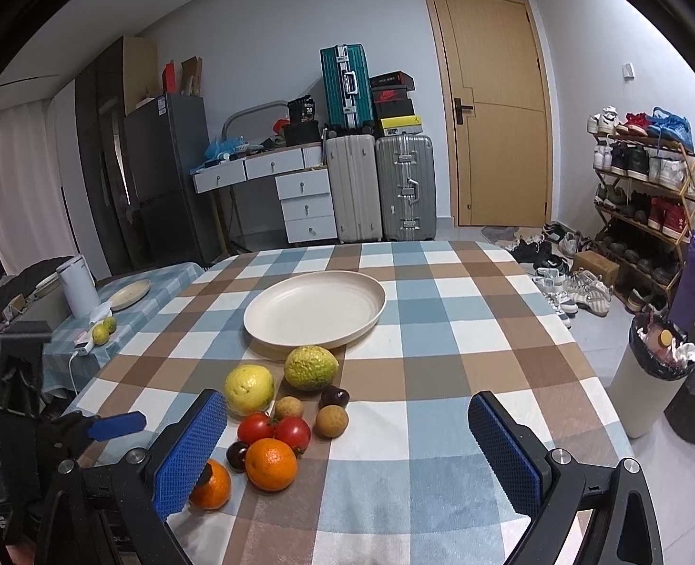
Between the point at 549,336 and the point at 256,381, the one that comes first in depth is the point at 256,381.
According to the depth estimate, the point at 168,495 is 5 centimetres from the camera.
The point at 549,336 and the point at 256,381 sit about 34 centimetres from each other.
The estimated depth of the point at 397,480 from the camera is 18 centimetres.
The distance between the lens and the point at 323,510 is 16 centimetres.
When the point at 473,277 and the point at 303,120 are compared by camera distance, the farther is the point at 303,120.
